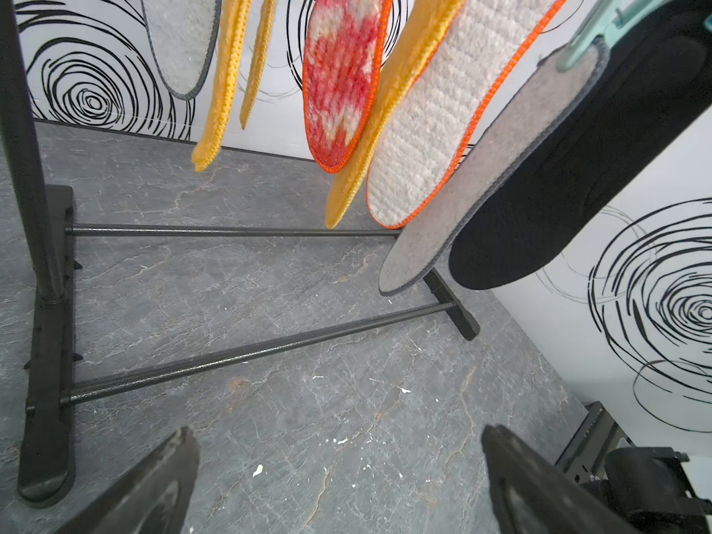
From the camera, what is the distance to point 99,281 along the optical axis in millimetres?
313

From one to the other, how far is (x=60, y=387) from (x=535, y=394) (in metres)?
0.681

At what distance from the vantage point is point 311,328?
16.41 inches

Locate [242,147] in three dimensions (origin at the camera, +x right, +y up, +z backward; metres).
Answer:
(-0.252, 0.246, -0.645)

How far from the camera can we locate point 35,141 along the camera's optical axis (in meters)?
0.177

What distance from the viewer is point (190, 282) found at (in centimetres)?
36.7

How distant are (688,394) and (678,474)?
311 millimetres

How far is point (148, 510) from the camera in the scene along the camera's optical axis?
0.223ft

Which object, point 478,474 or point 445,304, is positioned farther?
point 445,304

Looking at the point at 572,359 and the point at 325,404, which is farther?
the point at 572,359

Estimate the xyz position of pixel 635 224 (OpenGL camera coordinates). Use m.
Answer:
(0.526, 0.075, -0.598)

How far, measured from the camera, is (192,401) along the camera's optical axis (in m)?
0.290

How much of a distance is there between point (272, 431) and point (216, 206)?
0.332 metres

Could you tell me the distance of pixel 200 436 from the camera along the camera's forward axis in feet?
0.903

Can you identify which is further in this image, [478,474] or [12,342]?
[478,474]

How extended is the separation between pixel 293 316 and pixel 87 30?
0.481 meters

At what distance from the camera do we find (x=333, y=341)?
16.60 inches
